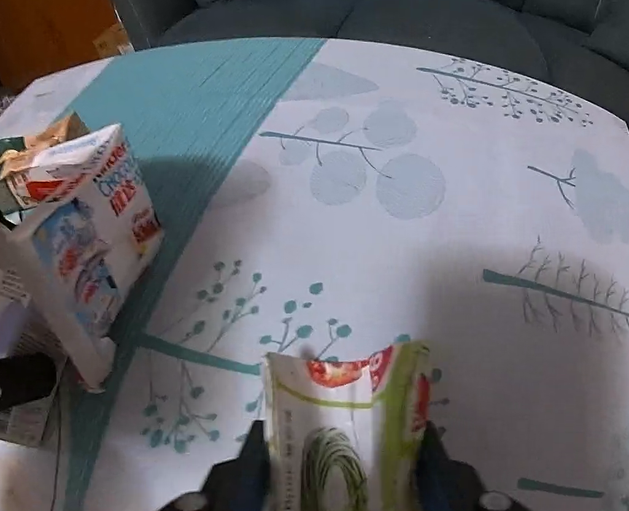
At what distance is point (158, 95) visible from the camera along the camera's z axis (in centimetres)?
25.3

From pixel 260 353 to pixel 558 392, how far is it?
119 millimetres

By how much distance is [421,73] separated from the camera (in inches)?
9.15

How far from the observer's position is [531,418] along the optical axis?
11.3 cm

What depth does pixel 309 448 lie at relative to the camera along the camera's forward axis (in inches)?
3.80

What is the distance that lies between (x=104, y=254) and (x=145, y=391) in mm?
57

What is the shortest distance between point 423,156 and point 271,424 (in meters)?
0.150

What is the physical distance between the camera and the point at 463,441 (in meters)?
0.112

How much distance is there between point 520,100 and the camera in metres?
0.216

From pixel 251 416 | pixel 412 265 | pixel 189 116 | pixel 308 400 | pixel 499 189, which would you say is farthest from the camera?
pixel 189 116

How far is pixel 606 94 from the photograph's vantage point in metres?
0.743

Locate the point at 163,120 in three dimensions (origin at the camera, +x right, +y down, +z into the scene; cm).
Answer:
(-10.2, -9.5, 23.1)

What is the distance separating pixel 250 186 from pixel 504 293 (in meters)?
0.128

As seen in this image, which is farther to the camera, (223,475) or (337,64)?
(337,64)

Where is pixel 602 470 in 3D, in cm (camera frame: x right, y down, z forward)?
(11.4, 7.8, 9.7)

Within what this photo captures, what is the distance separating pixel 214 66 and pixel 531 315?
0.899ft

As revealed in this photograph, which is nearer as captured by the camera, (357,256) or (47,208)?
(47,208)

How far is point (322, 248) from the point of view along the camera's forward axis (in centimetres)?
16.0

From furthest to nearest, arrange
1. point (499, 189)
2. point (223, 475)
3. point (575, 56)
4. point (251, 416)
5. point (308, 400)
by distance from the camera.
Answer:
point (575, 56) > point (499, 189) > point (251, 416) > point (308, 400) > point (223, 475)

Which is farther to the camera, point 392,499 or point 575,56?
point 575,56

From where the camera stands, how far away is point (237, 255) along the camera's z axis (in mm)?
163

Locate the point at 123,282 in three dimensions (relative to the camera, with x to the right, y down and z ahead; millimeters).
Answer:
(-77, 8, 138)

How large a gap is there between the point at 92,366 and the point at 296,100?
184 mm
